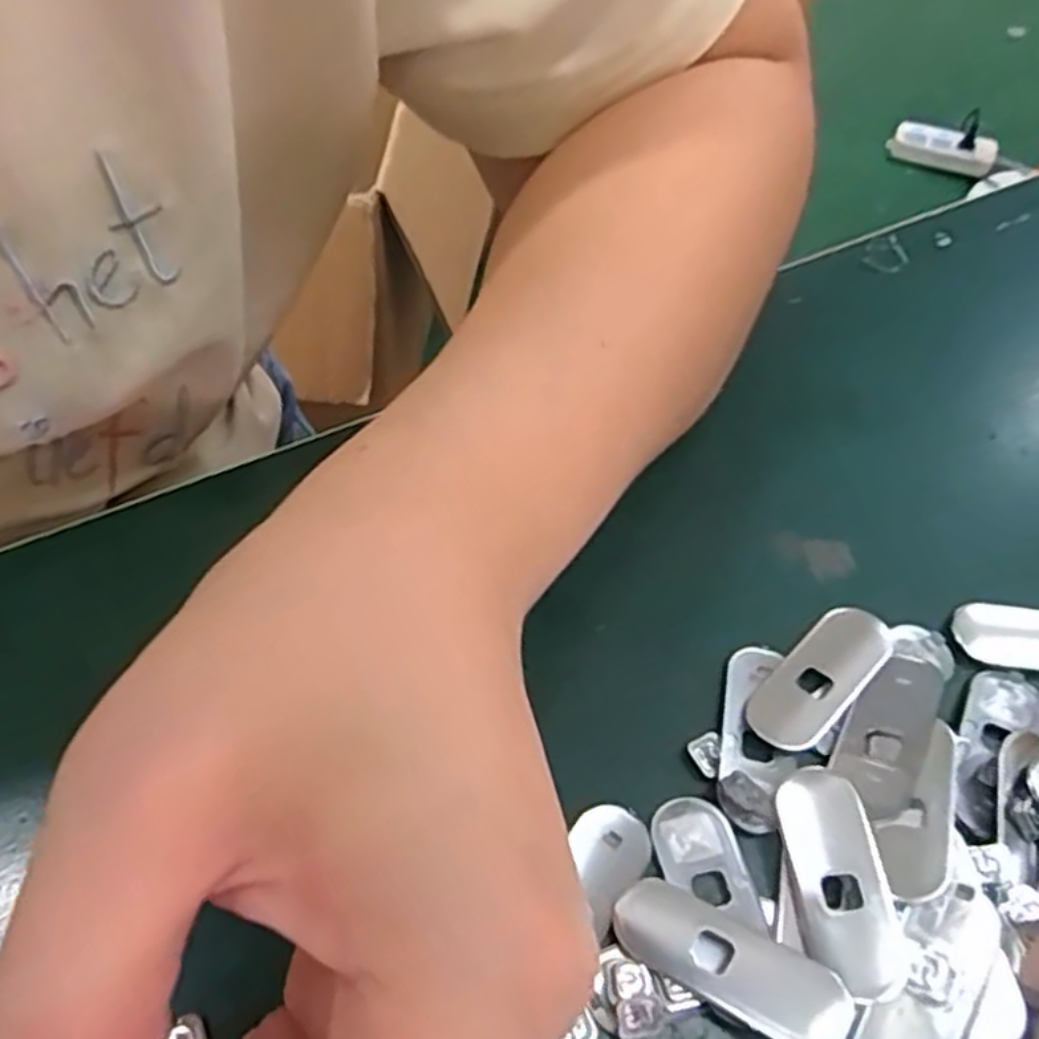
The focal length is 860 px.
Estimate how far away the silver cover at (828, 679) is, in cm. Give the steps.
Endpoints: (876, 616), (765, 742)
Actual size ~ 4.4 cm
Size in pixels = sqrt((876 - 765)**2 + (742 - 616)**2) = 168 px
Depth = focal length * actual size / size in pixels = 860 * 4.4 / 168 = 22.5 cm
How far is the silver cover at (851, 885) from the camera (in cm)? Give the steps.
Endpoints: (810, 767), (870, 1002)
Actual size ~ 5.4 cm
Size in pixels = sqrt((870 - 810)**2 + (1002 - 767)**2) = 243 px
Depth = focal length * actual size / size in pixels = 860 * 5.4 / 243 = 19.1 cm
